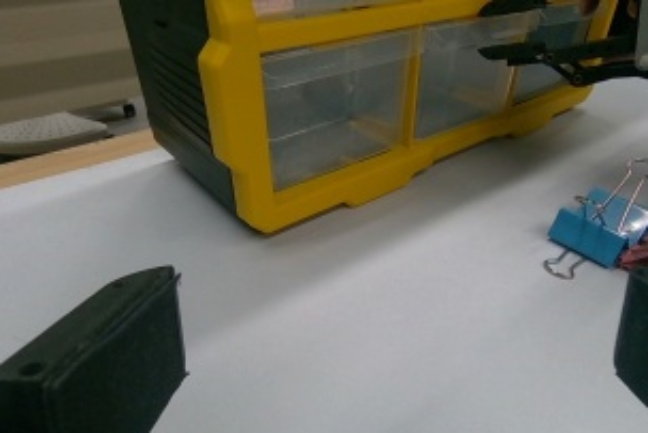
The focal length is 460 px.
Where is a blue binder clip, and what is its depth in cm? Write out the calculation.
Location: (600, 229)
Opposite edges: (585, 197), (625, 250)
Apparent span = sqrt((625 - 585)**2 + (250 - 197)**2) = 66 px
Real span ~ 3.9 cm
Depth = focal length * real span / apparent span = 460 * 3.9 / 66 = 27.2 cm
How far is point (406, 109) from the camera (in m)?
0.320
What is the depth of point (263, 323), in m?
0.232
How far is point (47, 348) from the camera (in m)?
0.061
